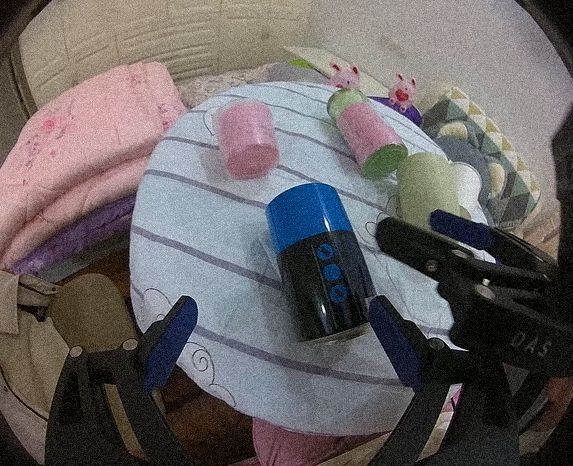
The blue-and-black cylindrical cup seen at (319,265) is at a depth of 0.13 metres.
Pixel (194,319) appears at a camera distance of 0.11 metres.
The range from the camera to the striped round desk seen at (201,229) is 0.19 metres.
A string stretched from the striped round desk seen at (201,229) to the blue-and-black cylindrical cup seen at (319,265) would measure 0.12 metres.
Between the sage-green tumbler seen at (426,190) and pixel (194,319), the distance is 0.24 metres.
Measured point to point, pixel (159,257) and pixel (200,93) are 1.24 metres apart.
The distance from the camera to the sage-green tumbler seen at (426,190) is 0.19 metres.
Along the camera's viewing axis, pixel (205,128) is 0.26 metres out.
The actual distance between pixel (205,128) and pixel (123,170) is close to 0.44 metres.
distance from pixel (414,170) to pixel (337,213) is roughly 0.14 metres
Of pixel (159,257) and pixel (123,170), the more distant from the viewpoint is pixel (123,170).
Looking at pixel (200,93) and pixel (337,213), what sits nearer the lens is pixel (337,213).
